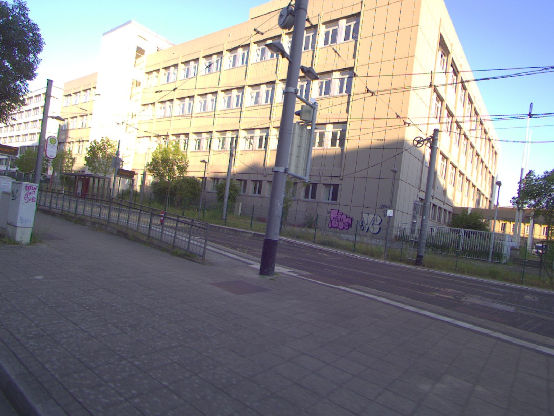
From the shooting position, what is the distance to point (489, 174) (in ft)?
206

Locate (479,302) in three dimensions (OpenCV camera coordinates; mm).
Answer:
(5011, 2236, 8222)

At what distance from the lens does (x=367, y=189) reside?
27608mm

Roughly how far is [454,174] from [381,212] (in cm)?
1999

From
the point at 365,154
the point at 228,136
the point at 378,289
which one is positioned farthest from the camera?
the point at 228,136

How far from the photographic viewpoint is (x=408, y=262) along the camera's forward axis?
17564mm

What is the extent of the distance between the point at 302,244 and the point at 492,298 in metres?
10.2

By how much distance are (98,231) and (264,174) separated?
23.2 m

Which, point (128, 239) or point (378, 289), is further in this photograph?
point (128, 239)

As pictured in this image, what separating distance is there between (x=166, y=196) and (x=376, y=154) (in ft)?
65.6

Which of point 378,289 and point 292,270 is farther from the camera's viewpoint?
point 292,270

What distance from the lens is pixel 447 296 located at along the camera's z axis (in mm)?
8482

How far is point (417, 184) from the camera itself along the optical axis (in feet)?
96.4

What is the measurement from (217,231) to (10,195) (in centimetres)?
1345

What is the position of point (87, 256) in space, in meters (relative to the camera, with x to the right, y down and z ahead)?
(-4.33, 1.07, 7.92)

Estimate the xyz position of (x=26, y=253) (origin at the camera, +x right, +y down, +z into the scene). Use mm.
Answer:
(-5324, 933, 7429)

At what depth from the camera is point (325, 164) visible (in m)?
30.5

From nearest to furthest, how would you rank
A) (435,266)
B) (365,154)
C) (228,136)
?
(435,266), (365,154), (228,136)

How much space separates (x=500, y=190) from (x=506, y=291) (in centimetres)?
1373

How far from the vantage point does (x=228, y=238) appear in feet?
60.9

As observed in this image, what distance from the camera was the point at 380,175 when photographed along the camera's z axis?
2699 cm

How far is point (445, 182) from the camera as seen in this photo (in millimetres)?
37175
